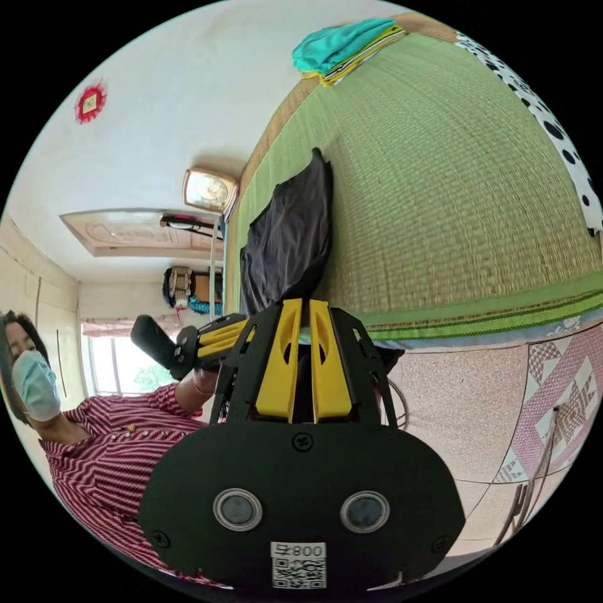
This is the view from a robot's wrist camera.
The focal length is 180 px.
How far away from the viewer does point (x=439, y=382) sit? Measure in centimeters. 45.5 centimeters
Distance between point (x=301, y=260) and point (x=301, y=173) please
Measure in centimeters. 19.7 centimeters
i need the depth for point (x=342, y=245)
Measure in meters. 0.225 meters
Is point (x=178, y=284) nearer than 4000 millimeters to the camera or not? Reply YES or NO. YES
